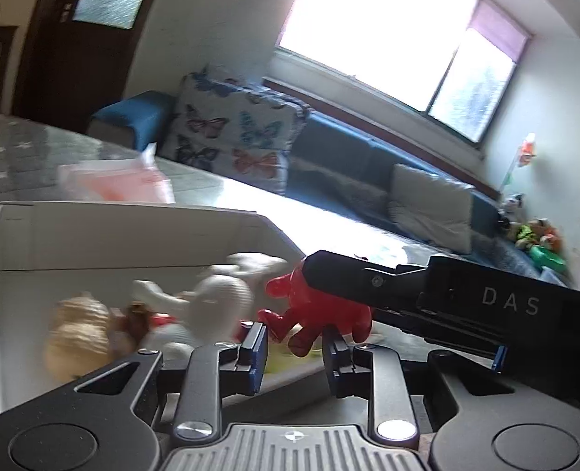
- Can you see the pink-and-white plastic bag? (yes/no)
- yes
- Where in the image do you see the blue sofa, and how far from the camera (in cm)?
- 340,148, 198cm
- Find the depth of the spot at pixel 172,195. [cm]
- That's 50cm.
- Can you see the tan rounded toy? (yes/no)
- yes
- What distance is there between the spot at pixel 476,280 and the butterfly-print cushion seen at 238,130 (cm)?
- Somewhere around 164cm.
